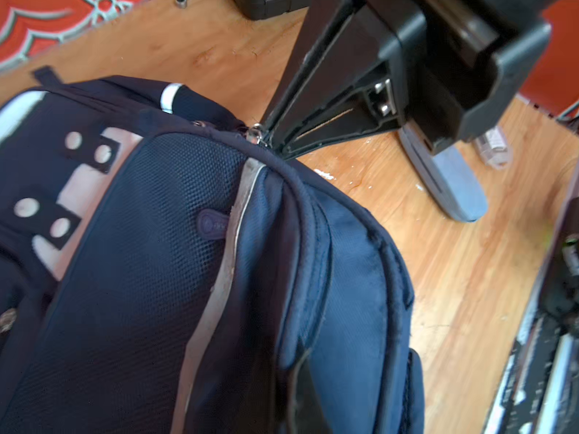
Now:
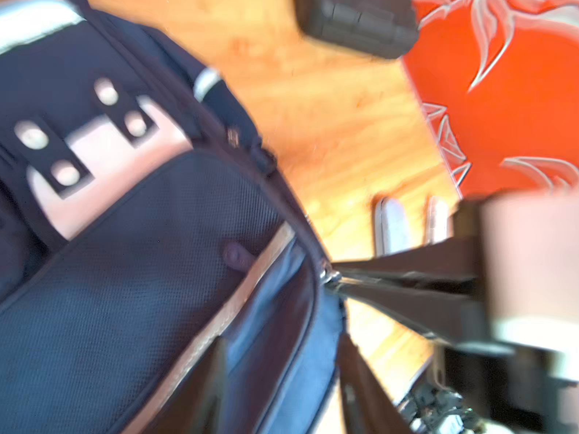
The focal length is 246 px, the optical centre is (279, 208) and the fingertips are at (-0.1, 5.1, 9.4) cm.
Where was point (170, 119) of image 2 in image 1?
[128, 130]
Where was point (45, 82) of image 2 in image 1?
[30, 160]
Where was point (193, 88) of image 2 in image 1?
[160, 106]
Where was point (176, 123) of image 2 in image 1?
[133, 130]
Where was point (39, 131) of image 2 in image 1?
[33, 202]
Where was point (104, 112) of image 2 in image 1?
[79, 160]
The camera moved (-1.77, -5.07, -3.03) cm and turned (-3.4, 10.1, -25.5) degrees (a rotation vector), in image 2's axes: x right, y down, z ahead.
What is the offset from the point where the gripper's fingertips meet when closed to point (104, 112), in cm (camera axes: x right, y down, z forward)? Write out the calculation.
In image 1: (79, 160)
Lens distortion: small
Without the rotation = (79, 160) rotated by (3.4, -10.1, 25.5) degrees = (44, 26)
Shift in y = 26 − 112 = -86 px
Pixels from centre = 26 − 208 = -182 px
Depth = (focal length × move down − pixels from centre × move ahead) / shift = (246 × (-5.07) − (-182) × (-3.03)) / (-86) = (-1247.22 − 551.46) / (-86) = -1798.68 / (-86) = 20.9 cm
Right of the camera ≈ -15.0 cm
Down from the camera ≈ -7.6 cm
From the fingertips = (right, down, depth) − fingertips = (-15.0, -7.6, 20.9) − (-0.1, 5.1, 9.4) = (-14.9, -12.7, 11.5) cm
Between the fingers? no
